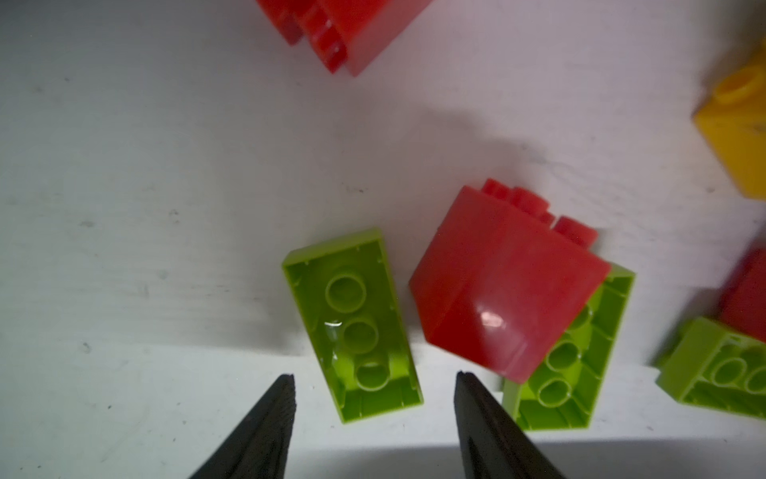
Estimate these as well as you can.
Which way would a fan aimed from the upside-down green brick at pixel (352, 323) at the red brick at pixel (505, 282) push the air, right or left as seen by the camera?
Right
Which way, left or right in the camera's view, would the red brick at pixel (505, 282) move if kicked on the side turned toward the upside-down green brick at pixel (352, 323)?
Right
